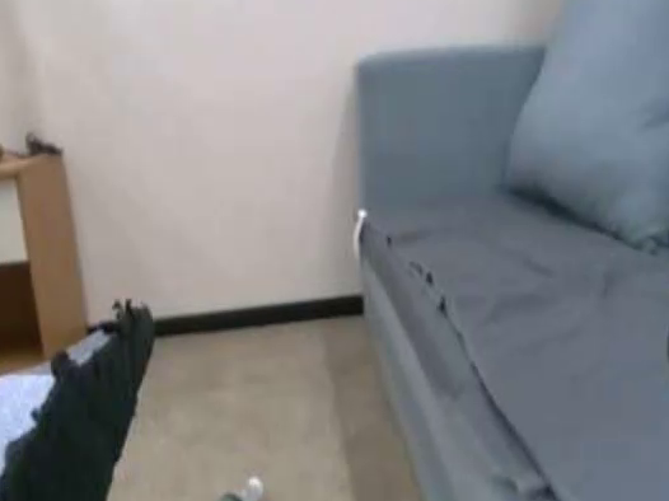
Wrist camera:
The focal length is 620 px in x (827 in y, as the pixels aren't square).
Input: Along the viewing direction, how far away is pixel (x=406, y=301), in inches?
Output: 40.2 in
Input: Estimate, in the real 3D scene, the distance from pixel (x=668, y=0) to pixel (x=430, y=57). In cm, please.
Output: 65.3 cm
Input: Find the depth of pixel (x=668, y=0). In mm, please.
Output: 1146 mm
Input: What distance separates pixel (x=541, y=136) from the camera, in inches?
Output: 56.5 in
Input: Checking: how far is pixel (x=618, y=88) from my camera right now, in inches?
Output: 47.4 in
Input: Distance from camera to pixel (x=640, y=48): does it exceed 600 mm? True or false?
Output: true
